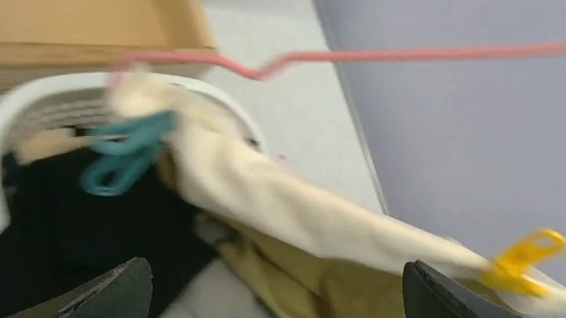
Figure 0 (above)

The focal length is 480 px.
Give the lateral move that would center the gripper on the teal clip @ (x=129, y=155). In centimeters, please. 7.5 cm left.
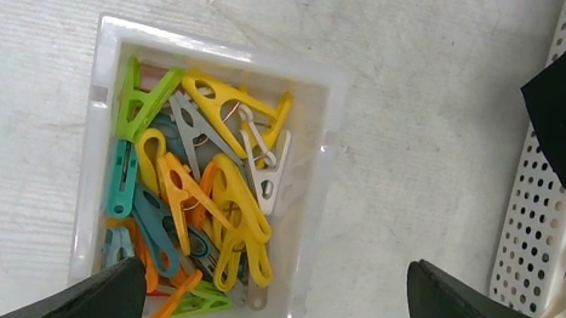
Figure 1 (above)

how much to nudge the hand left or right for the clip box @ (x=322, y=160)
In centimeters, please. 1.8 cm right.
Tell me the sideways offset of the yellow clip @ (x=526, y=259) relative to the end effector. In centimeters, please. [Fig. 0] 12.2 cm right.
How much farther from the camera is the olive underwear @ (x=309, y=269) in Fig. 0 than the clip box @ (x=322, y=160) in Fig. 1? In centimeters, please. 10.0 cm.
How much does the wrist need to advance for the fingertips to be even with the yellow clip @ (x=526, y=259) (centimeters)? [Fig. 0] 5.5 cm.
